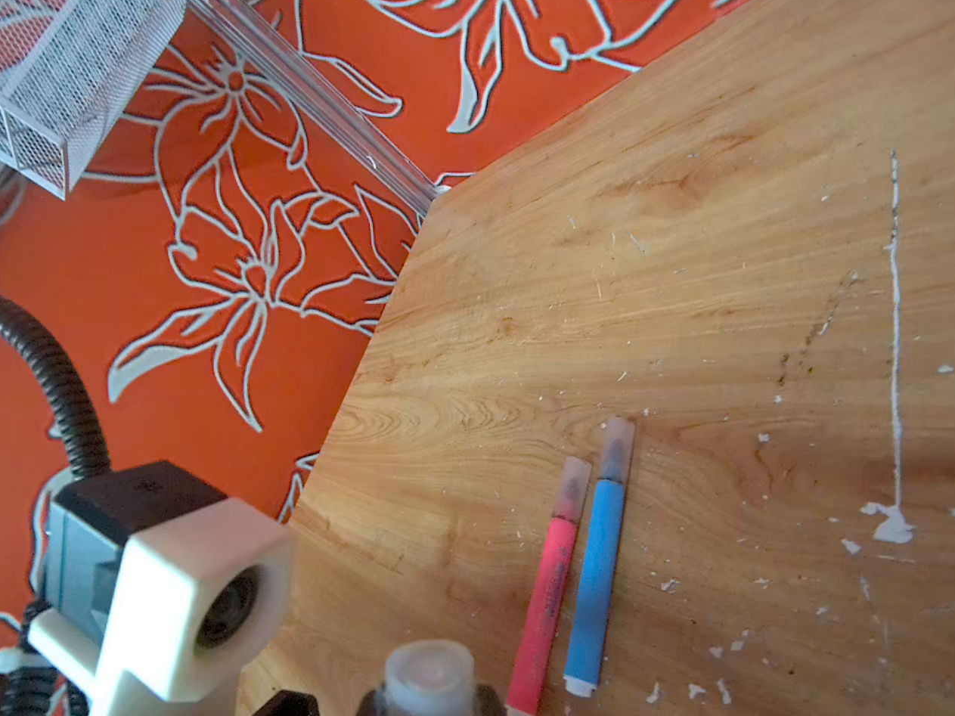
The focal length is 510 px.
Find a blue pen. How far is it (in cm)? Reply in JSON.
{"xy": [599, 562], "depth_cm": 25.4}
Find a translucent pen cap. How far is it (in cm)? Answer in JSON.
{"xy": [620, 429], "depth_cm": 28.2}
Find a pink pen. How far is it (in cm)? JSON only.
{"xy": [534, 650], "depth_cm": 26.3}
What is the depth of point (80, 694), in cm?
11.6
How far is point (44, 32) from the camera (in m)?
0.432
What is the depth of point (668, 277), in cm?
31.8
